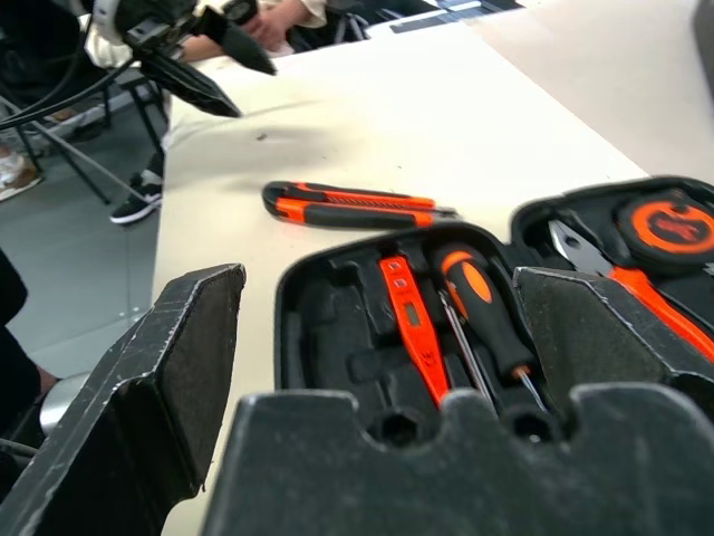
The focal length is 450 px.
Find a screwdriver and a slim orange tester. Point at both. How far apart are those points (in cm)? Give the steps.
Screwdriver: pixel (480, 307), depth ≈ 24.0 cm
Slim orange tester: pixel (411, 323), depth ≈ 24.2 cm
Gap in the image plane ≈ 3.8 cm
Depth gap = 24.2 - 24.0 = 0.2 cm
Straight-line distance = √(gap in the image plane² + depth gap²) = √(3.8² + 0.2²) = 3.8 cm
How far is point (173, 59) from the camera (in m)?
0.346
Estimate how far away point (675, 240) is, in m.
0.253
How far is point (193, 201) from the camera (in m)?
0.377
